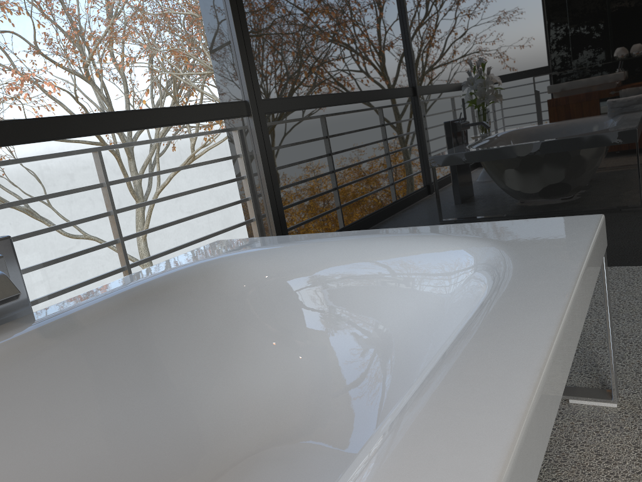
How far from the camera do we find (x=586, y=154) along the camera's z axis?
2469 mm

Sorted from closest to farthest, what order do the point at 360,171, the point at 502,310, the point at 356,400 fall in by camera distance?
the point at 502,310 → the point at 356,400 → the point at 360,171

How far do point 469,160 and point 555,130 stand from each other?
1.35ft

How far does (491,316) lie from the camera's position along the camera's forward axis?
0.89m

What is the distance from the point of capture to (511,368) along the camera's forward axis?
0.71 metres

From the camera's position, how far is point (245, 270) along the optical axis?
1.75 m

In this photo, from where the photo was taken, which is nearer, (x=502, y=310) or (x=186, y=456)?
(x=502, y=310)

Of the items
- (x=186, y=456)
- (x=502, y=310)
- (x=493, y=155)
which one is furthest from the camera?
(x=493, y=155)

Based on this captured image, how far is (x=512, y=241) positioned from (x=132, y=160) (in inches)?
681

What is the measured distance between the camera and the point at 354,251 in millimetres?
1643

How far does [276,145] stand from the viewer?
3.30m

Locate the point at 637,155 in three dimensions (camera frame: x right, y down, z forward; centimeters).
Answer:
(135, -34, 237)

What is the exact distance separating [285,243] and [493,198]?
1.35 m

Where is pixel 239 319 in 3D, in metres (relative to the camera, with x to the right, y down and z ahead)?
(-0.25, 0.26, 1.71)

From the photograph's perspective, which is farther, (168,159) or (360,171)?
(168,159)

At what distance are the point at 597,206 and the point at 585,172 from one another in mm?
160

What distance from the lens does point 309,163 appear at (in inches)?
127

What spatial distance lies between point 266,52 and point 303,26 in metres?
0.28

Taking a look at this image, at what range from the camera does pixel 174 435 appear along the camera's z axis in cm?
146

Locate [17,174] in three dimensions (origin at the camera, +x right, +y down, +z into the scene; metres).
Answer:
(-1.89, -0.38, 3.47)

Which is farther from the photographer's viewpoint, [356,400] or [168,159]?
[168,159]

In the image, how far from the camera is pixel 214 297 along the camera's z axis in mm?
1707

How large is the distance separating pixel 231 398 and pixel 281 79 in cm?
207
